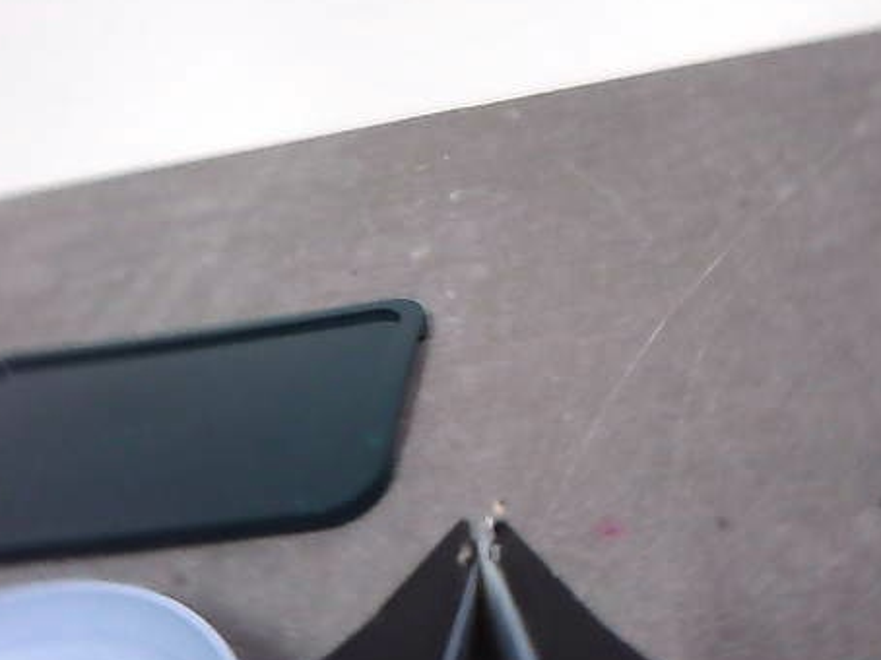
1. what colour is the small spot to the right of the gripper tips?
it's a pinkish red.
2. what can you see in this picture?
a dark tray-like object, part of a round, pale item and the gripper's tips, over a scratched surface with a white area beyond it.
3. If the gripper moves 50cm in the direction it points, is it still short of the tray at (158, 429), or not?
no
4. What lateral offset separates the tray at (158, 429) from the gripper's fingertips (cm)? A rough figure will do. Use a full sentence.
The lateral offset of the tray at (158, 429) from the gripper fingertips is 15cm to the left.
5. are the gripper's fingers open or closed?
closed, tips together
